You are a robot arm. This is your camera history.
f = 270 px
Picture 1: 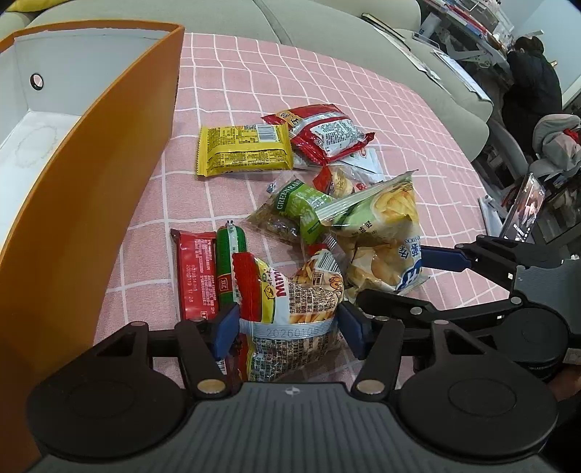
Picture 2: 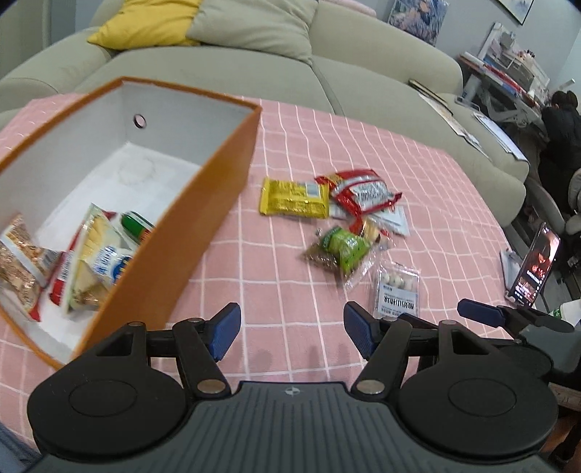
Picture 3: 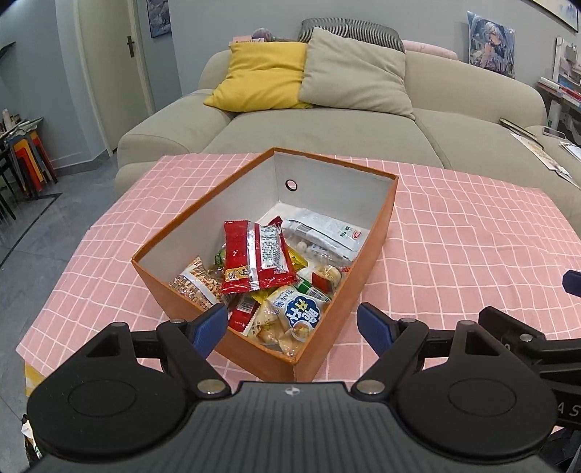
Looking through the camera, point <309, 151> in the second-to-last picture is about 43.5 centimeters away.
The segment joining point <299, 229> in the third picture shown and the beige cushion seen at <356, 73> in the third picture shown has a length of 80.7 centimeters.
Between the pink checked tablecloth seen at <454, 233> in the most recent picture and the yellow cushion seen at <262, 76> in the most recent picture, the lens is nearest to the pink checked tablecloth.
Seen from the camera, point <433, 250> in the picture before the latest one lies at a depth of 37.0 centimeters.
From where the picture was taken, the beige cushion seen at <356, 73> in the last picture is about 86.1 centimeters away.
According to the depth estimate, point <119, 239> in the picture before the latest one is 20.0 centimeters from the camera.
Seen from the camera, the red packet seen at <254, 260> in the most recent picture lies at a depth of 31.3 centimeters.
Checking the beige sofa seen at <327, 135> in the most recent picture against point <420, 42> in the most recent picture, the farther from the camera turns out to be point <420, 42> in the most recent picture.
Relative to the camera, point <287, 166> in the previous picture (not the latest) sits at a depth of 39.5 centimeters.
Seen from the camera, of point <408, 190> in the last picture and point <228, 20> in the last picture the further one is point <228, 20> in the last picture.
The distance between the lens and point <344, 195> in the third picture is 41.9 centimeters.
